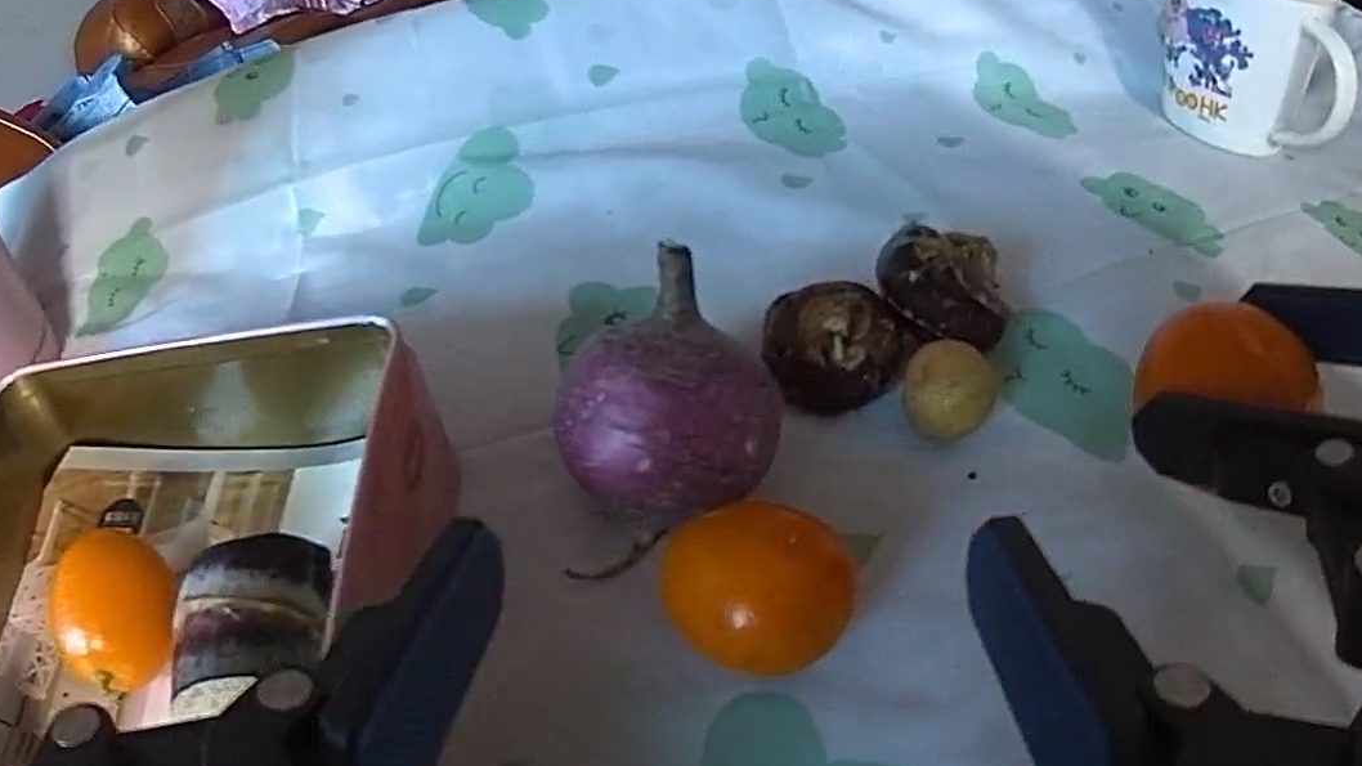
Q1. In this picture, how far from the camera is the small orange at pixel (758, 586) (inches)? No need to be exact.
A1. 5in

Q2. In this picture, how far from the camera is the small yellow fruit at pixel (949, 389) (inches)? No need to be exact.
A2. 7in

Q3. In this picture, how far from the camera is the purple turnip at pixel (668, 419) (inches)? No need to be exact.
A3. 6in

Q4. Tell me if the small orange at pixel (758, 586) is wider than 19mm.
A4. yes

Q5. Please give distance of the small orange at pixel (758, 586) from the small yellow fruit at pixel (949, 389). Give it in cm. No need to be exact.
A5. 8cm

